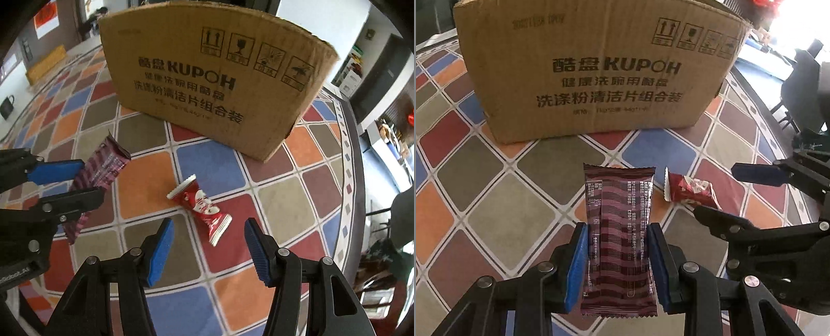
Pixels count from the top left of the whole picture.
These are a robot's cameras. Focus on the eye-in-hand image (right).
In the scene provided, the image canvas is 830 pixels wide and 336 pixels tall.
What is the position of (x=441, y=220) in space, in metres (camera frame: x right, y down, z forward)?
(-0.175, 0.049, 0.138)

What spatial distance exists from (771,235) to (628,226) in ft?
0.29

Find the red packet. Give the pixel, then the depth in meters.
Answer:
[691,191], 0.181 meters

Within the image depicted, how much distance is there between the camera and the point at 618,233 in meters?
0.12

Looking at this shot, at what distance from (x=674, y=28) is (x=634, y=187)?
0.383 feet

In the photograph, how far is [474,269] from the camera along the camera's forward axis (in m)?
0.13

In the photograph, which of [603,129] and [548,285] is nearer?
[548,285]

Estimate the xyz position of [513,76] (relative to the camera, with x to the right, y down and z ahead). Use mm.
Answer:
(-79, -67, 126)

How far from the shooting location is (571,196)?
179 millimetres

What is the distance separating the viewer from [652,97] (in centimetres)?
18.3

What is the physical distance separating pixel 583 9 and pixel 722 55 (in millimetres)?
122

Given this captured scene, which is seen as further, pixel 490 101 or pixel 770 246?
pixel 490 101

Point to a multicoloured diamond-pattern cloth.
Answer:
[417,183]

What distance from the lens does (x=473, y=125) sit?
0.20 m

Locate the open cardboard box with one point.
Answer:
(600, 71)

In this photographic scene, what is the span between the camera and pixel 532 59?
0.12 meters

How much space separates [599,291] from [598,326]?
58 mm

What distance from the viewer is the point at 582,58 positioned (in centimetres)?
13.0

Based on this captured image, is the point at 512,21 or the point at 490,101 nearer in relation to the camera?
the point at 512,21

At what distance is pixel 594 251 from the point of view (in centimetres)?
11.1

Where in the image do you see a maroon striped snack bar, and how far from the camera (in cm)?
[617, 234], 11.5 cm
